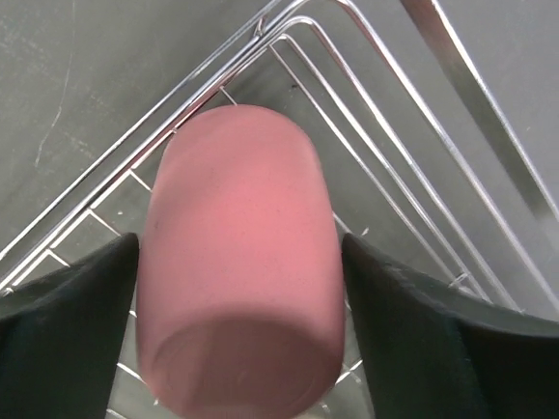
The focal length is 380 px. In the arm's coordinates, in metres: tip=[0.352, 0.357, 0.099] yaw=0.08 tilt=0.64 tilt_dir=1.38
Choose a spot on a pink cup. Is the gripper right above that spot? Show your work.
Pink cup: pixel (240, 326)
Spot straight below the gripper: (240, 241)
Offset right in the picture: about -0.010 m
Offset up in the picture: about 0.001 m
Picture right, in the arm's axes = (cos(yaw), sin(yaw)) = (cos(0.08), sin(0.08)) = (0.997, 0.080)
Picture up, in the arm's axes = (-sin(yaw), cos(yaw)) = (-0.080, 0.997)
Move = offset right * picture right + offset up * picture up = -0.010 * (0.997, 0.080) + 0.001 * (-0.080, 0.997) = (-0.010, 0.000) m
Goal = tip + move = (0.352, 0.357) + (-0.010, 0.000) = (0.342, 0.357) m
Length of the move = sqrt((-0.010)^2 + 0.000^2) = 0.010 m
Lined up (within 0.02 m)? 0.010 < 0.02, so yes
